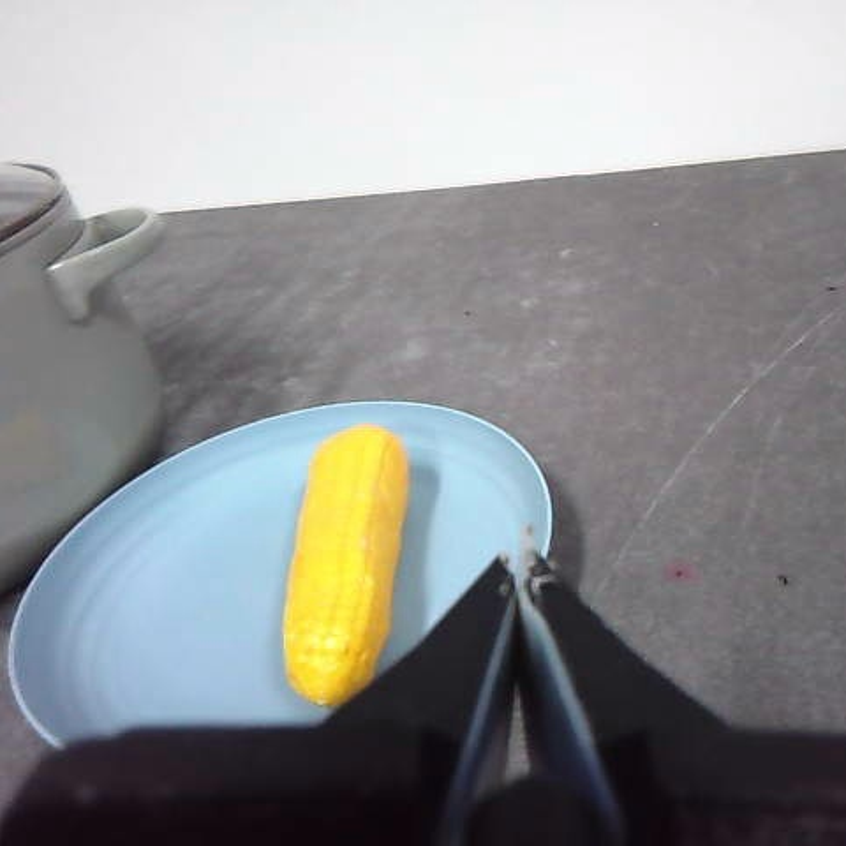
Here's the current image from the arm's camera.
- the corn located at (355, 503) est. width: 36 mm
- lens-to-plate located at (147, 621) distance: 306 mm
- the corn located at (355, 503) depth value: 300 mm
